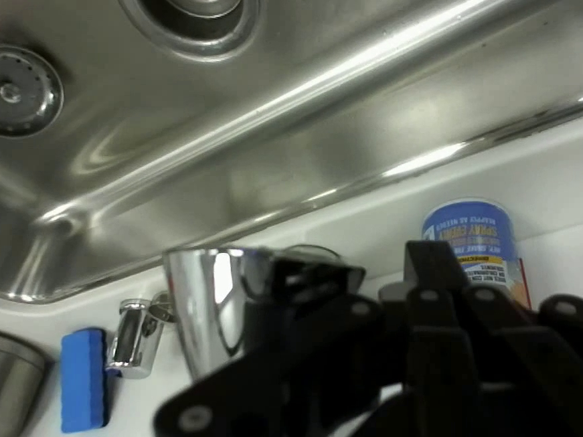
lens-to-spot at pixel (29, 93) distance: 18.4 inches
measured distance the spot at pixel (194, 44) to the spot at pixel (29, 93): 6.2 inches
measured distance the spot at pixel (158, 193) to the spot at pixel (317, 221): 8.7 inches
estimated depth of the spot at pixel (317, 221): 15.8 inches
